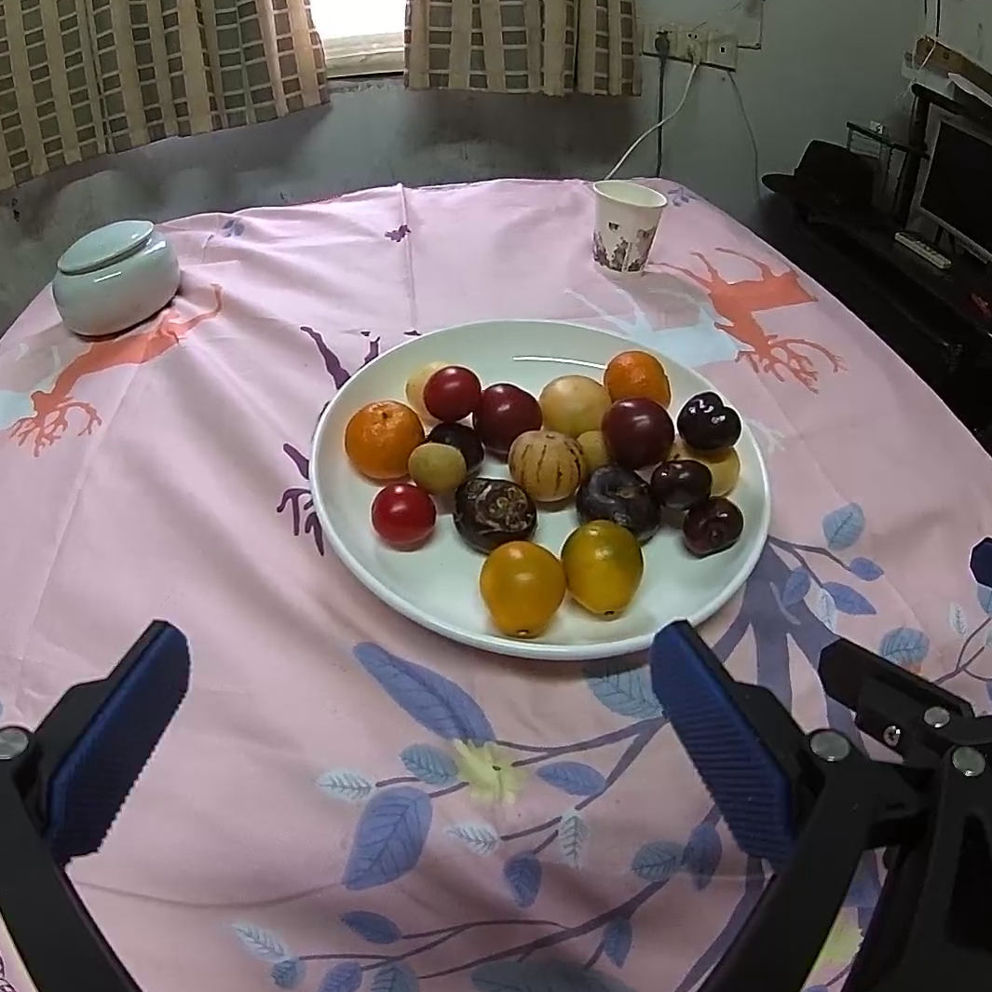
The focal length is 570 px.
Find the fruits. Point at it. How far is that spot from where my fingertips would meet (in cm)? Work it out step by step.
Where the fingertips would meet: at (415, 609), depth ≈ 13.1 cm
Fruits: at (543, 466), depth ≈ 28.3 cm
Ahead = object depth - fingertip depth = 28.3 - 13.1 = 15.2 cm
Right of the fingertips ≈ 6.4 cm
Down from the fingertips ≈ -3.2 cm
Distance = sqrt(ahead^2 + right^2 + down^2) = sqrt(15.2^2 + 6.4^2 + (-3.2)^2) = 16.8 cm
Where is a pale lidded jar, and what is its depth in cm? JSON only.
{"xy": [116, 275], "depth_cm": 46.8}
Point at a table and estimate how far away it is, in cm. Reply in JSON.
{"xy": [194, 540], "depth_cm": 30.7}
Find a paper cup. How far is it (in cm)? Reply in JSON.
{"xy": [627, 227], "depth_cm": 46.7}
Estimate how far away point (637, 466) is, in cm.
28.8
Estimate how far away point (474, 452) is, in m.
0.315
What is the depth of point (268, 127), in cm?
100.1
